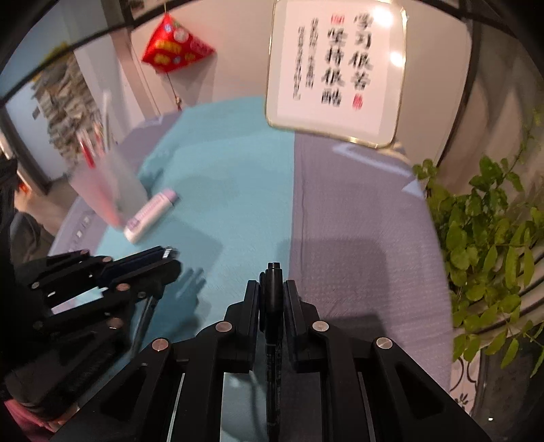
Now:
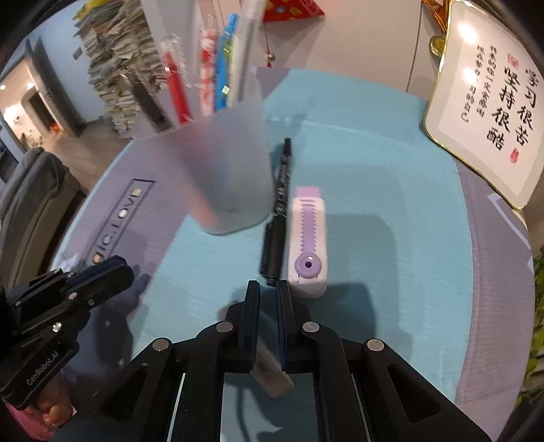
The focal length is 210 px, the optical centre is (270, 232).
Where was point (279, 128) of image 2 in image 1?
[161, 160]
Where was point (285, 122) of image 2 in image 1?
[166, 154]
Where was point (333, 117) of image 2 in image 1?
[197, 140]
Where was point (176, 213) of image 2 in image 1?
[104, 225]
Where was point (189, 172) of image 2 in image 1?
[92, 195]
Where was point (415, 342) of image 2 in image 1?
[224, 267]
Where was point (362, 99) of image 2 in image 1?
[226, 117]
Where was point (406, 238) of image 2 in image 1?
[221, 202]
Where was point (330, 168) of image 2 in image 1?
[182, 176]
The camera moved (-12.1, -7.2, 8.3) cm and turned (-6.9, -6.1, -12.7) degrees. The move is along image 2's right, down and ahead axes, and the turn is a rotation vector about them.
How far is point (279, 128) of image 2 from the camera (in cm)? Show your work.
Match in image 1: (161, 160)
Lens distortion: too large to triangulate
Depth by eye: about 20.5 cm
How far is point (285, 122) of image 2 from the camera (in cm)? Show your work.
Match in image 1: (166, 154)
Lens distortion: too large to triangulate
Depth by eye: about 21.0 cm
